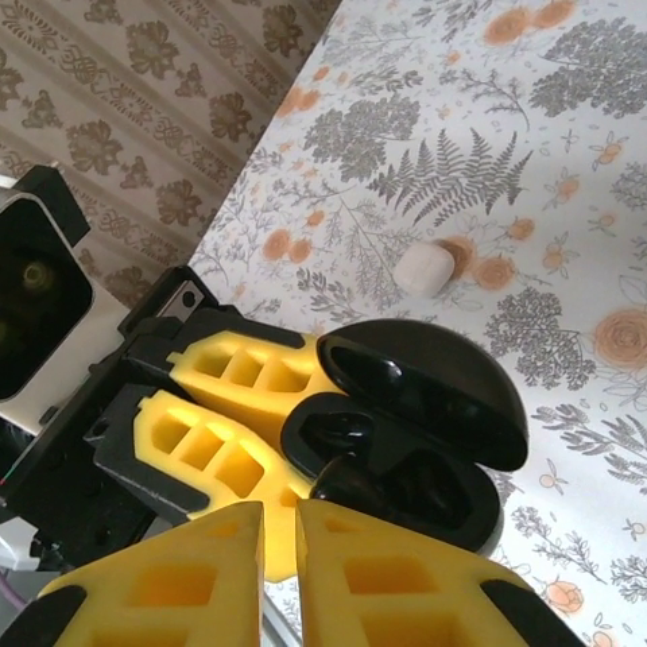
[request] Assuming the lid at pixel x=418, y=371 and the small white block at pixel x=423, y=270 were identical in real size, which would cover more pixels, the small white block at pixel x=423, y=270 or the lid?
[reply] The lid.
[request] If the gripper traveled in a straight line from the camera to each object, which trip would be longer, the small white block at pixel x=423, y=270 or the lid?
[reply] The small white block.
